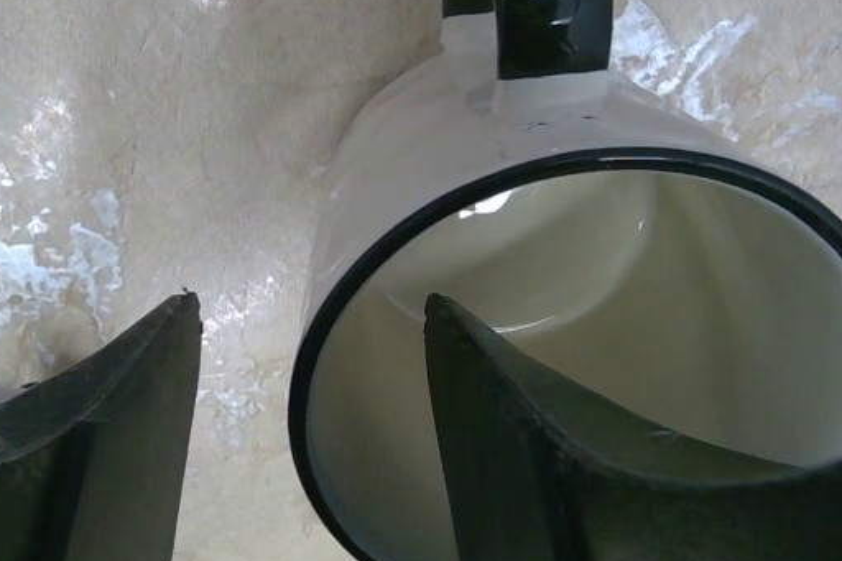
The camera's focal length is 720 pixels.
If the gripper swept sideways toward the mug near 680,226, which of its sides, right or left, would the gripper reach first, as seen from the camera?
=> Left.
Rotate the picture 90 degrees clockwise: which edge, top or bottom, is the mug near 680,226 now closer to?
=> Bottom.
